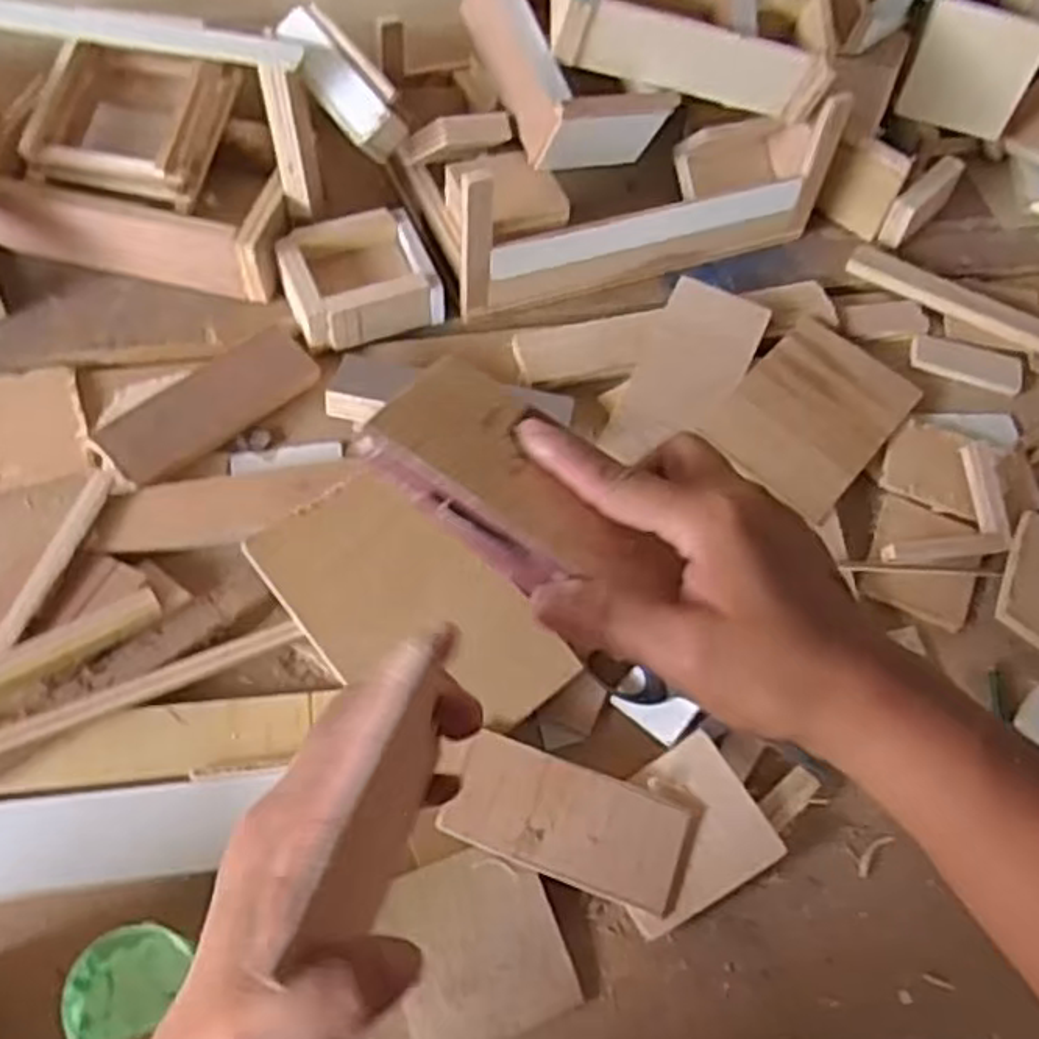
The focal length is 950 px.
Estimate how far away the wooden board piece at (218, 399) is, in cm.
62.2
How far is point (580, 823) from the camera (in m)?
0.501
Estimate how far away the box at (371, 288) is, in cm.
67.8
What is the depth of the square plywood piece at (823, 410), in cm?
65.4
